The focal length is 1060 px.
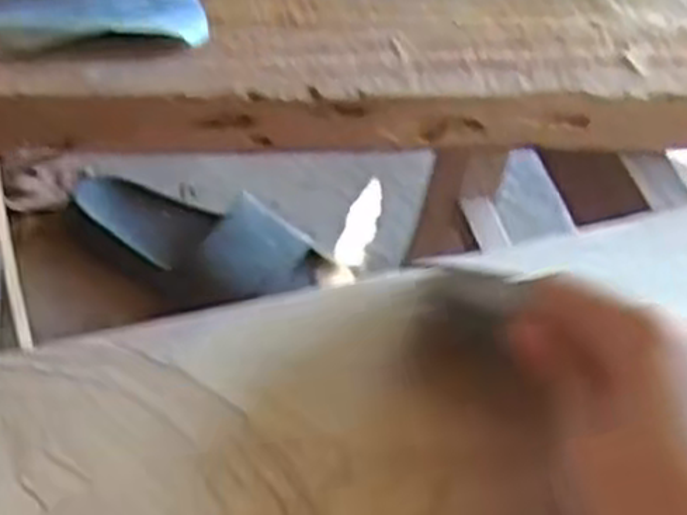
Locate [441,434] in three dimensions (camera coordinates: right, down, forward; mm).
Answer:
(32, 59, 351)

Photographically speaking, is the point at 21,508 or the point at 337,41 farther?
the point at 337,41

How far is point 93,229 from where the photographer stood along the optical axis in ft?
3.114

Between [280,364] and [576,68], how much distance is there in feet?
0.665

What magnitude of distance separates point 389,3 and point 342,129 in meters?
0.072

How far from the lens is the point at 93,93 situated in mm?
423

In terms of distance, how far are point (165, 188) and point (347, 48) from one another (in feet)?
2.000

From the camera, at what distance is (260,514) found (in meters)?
0.329

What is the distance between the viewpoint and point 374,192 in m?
1.077

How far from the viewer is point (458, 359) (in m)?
0.363

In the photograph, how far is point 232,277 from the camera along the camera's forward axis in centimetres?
89.5

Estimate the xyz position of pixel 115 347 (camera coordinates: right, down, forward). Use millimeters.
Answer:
(-79, 31, 364)

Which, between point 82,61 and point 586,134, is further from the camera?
point 586,134

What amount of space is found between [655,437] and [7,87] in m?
0.274

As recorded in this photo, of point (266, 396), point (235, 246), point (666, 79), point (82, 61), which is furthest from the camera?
point (235, 246)

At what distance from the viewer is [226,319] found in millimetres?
377

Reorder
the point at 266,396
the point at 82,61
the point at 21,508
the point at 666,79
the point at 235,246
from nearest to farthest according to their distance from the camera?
the point at 21,508
the point at 266,396
the point at 82,61
the point at 666,79
the point at 235,246

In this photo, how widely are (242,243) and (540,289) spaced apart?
581 mm

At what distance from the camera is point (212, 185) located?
1.057m

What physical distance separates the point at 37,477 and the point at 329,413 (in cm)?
9.8

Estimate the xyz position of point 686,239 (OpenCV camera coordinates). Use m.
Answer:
(0.139, -0.007, 0.442)

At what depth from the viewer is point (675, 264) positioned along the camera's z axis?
0.433 meters

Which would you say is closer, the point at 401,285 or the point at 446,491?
the point at 446,491
